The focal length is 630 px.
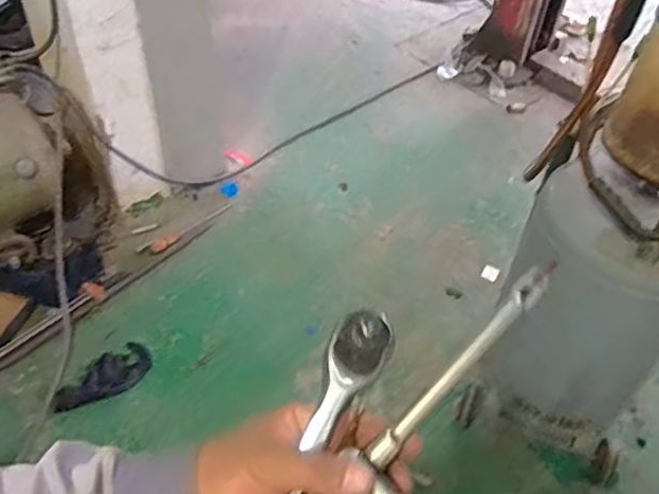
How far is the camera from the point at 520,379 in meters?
1.60

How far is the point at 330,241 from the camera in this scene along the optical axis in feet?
6.67

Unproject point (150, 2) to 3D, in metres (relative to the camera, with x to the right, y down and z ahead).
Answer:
(-0.482, -0.659, 1.693)

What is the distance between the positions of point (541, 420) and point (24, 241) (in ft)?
5.11

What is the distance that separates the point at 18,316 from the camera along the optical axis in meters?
1.80

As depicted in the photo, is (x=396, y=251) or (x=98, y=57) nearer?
(x=98, y=57)

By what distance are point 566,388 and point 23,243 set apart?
1.60 meters

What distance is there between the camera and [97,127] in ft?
6.00

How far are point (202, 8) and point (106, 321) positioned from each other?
3.065 feet

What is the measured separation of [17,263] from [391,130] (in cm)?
145.7

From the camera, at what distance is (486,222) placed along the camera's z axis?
2.14m

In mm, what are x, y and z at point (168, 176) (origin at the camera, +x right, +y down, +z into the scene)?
(-538, -237, 2104)

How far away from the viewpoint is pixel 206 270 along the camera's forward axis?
1968 mm

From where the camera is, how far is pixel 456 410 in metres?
1.66

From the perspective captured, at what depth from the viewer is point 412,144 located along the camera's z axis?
248.6 cm

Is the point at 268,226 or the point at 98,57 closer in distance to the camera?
the point at 98,57

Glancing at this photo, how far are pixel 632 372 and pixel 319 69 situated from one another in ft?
6.25

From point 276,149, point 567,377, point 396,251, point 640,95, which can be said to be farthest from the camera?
point 276,149

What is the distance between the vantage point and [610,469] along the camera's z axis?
155.1 cm

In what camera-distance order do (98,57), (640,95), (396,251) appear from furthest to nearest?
1. (396,251)
2. (98,57)
3. (640,95)

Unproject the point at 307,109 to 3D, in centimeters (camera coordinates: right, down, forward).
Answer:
(-9.2, -57.1, 261.1)

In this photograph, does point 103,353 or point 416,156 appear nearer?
point 103,353

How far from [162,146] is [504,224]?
1148mm
